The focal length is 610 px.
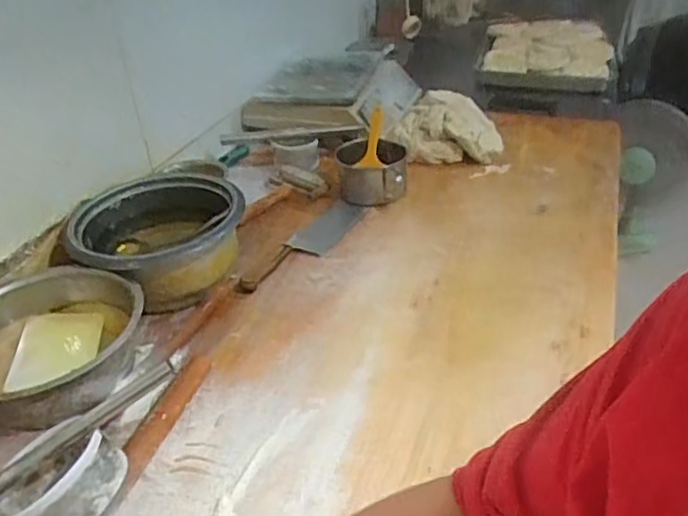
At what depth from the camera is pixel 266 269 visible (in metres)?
0.880

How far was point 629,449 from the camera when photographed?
0.807ft

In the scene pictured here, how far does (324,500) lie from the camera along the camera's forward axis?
632 millimetres

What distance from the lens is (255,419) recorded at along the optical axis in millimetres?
710

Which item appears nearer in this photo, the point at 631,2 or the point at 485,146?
the point at 485,146

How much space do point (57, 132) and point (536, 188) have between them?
2.495 feet

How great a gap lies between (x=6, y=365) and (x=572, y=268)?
752 mm

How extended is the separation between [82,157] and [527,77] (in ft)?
2.495

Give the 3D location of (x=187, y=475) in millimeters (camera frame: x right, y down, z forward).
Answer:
(-166, 232, 657)

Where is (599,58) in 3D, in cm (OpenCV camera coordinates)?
(58.7, -45.8, 137.9)

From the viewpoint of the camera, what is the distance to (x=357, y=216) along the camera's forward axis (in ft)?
3.080

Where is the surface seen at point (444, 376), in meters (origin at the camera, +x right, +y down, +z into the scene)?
(0.124, 0.146, 0.750)

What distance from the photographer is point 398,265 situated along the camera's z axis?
87.7 cm

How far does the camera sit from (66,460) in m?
0.651

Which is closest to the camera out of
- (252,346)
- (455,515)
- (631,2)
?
(455,515)

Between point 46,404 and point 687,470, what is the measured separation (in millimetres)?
633

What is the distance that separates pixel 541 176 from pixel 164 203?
59.7 centimetres

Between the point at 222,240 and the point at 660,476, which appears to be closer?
the point at 660,476

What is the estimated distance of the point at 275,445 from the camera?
2.245 ft

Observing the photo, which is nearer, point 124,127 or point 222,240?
point 222,240

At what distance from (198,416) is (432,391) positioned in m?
0.277

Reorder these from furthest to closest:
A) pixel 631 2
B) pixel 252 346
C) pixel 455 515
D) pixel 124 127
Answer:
pixel 631 2 > pixel 124 127 > pixel 252 346 > pixel 455 515

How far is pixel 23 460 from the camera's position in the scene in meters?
0.575
